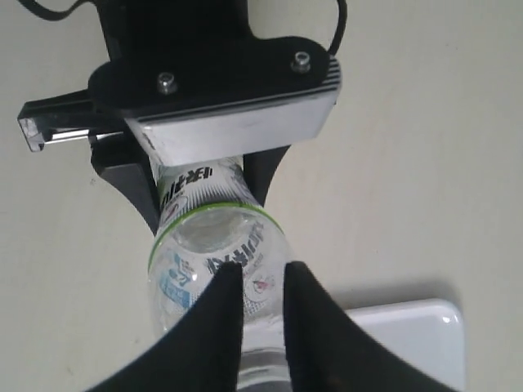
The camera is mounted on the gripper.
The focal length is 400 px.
[INFO] L/R of the tray at pixel <409, 344> w.r.t. gripper: right
